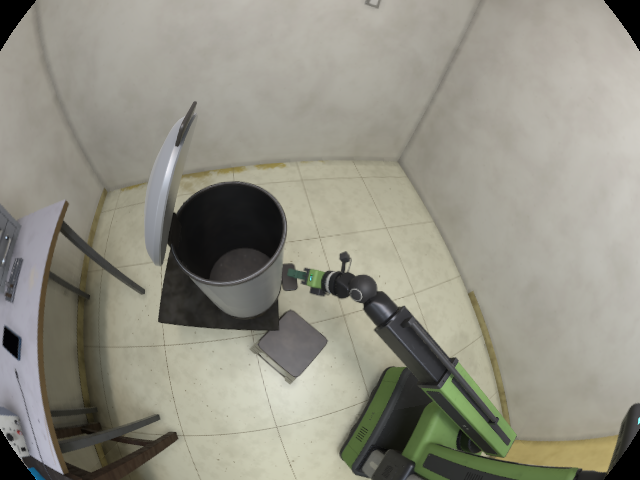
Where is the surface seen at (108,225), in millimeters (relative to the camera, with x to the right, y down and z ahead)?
(-1528, -105, 1103)

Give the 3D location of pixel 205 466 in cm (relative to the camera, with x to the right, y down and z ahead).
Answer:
(-57.1, 113.0, 59.2)

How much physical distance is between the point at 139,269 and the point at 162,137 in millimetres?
856

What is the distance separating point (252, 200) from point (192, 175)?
4.217 ft

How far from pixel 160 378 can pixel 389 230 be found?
169.5cm

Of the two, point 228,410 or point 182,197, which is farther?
point 182,197

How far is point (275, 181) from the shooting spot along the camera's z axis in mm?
1559

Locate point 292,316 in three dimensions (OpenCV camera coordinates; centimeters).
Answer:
(-9.2, 25.5, 71.4)

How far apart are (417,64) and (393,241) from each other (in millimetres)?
1285

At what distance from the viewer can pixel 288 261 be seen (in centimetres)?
127.0

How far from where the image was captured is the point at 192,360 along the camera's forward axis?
2.902 ft

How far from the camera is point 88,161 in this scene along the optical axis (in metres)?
0.92

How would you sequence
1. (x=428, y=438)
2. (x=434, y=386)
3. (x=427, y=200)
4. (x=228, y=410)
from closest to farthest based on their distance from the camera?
(x=434, y=386), (x=428, y=438), (x=228, y=410), (x=427, y=200)

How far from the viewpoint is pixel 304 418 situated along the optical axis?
85.2cm

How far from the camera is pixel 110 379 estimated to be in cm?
66.9

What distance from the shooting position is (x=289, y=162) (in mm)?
1689

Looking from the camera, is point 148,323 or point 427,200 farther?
point 427,200

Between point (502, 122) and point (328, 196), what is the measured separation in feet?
4.29

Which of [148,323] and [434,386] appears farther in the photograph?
[148,323]

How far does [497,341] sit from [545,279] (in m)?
0.59

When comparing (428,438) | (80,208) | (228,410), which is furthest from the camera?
(80,208)

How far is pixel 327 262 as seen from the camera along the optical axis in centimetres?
131.5

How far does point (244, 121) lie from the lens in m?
1.25
